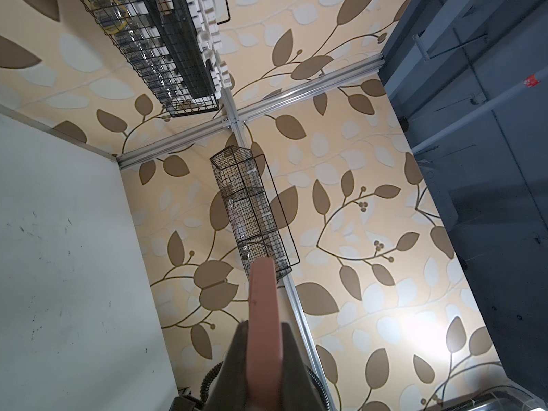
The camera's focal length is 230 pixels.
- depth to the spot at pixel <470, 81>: 257.3 cm
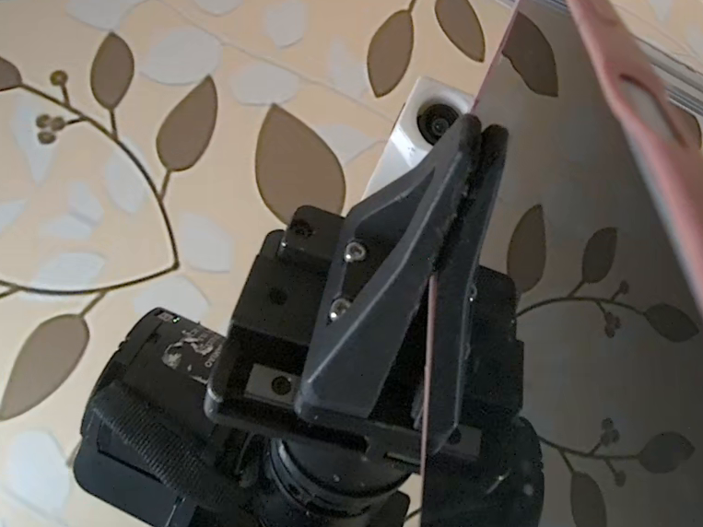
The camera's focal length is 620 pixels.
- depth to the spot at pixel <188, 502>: 27.4 cm
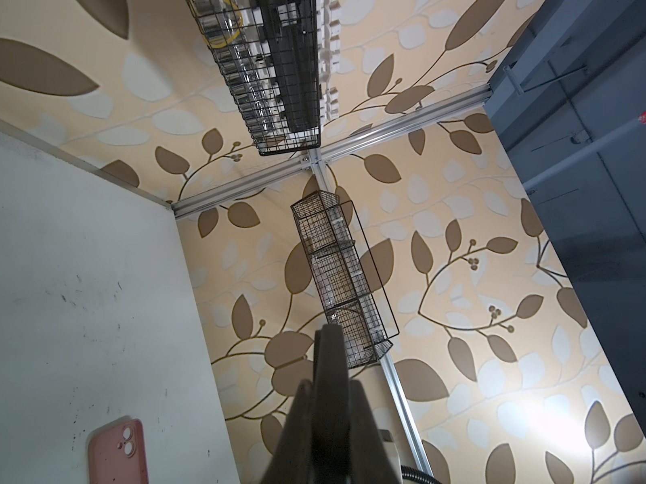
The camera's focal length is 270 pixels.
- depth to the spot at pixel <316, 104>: 31.2 cm
